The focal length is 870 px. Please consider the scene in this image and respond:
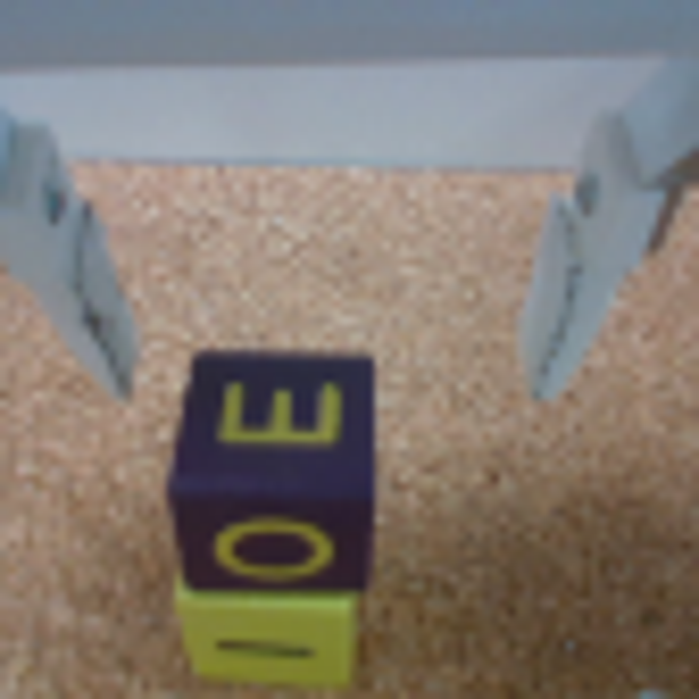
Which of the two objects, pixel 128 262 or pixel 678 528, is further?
pixel 128 262

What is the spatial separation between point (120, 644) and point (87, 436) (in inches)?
2.48

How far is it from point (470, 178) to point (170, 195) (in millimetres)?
112

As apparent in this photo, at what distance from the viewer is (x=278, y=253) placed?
297 millimetres

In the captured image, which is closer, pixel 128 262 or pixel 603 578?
pixel 603 578

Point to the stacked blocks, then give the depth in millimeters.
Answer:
[278, 520], 151 millimeters

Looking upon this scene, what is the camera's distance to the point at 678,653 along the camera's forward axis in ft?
0.657

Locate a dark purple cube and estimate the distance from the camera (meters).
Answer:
(278, 461), 0.150 meters

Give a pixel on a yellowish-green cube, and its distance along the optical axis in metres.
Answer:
[278,636], 0.177 metres

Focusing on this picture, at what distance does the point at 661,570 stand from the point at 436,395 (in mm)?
76

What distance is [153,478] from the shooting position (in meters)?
0.231

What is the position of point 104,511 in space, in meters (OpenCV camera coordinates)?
(-0.064, 0.041, 0.224)

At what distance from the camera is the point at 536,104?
324 millimetres

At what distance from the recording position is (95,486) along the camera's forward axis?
229mm

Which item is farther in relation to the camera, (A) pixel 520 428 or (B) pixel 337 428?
(A) pixel 520 428

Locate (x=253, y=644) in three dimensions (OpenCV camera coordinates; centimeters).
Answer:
(-2.1, 6.0, 18.0)

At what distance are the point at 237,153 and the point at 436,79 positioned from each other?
80 millimetres

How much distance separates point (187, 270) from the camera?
29.0cm

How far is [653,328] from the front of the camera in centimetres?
27.6

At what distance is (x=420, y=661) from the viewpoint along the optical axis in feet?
0.647
